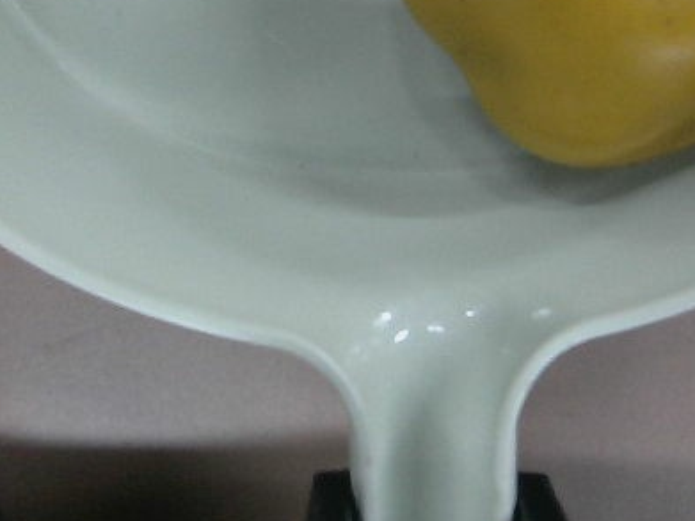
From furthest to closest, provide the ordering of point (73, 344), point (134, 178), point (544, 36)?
point (73, 344), point (134, 178), point (544, 36)

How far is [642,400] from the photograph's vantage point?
0.22 m

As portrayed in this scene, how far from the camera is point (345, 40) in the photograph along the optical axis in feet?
0.58

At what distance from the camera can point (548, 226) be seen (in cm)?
16.4

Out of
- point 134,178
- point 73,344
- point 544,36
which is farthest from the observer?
point 73,344

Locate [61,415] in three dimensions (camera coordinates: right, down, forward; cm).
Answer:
(-7.5, 4.1, 22.1)

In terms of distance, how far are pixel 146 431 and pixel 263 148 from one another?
0.09 meters

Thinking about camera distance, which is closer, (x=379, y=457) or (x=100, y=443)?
(x=379, y=457)

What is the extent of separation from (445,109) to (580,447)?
0.335 ft

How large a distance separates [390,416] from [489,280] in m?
0.03

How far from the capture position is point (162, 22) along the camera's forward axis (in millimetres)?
176

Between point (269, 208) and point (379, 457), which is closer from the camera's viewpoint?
point (379, 457)

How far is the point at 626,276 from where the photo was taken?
14.3 centimetres

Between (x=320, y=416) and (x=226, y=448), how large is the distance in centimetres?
2.7

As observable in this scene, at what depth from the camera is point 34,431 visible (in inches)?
8.77

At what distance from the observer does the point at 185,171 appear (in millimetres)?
177

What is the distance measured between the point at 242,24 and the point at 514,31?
0.212 feet

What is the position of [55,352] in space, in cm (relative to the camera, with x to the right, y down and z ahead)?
(-7.5, 2.4, 21.5)

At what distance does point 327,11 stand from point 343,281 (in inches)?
2.41

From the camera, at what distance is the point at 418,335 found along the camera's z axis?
0.15 metres

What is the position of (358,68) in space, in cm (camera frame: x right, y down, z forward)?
(0.2, -4.2, 18.0)

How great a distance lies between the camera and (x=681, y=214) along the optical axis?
0.492 feet

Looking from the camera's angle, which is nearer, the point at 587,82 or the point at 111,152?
the point at 587,82
